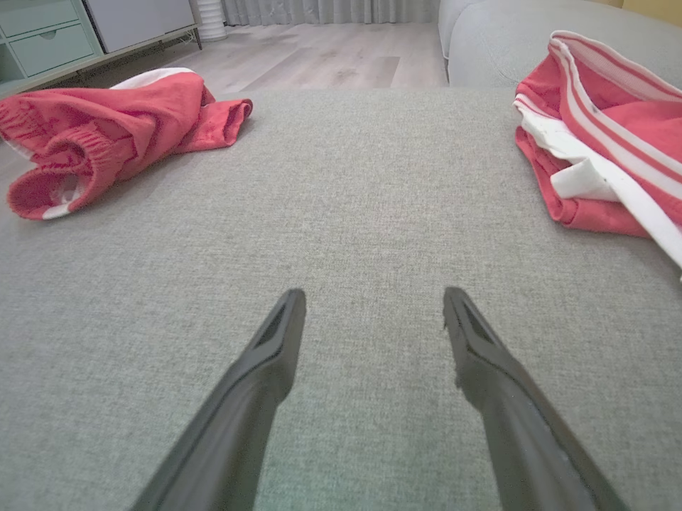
Input: What's the depth of point (224, 195) in this frame?
Output: 23.0 cm
Input: What's the depth of point (102, 34) in this frame?
Output: 182.1 cm
Input: What's the depth of point (200, 60) in this frame?
Output: 235.5 cm
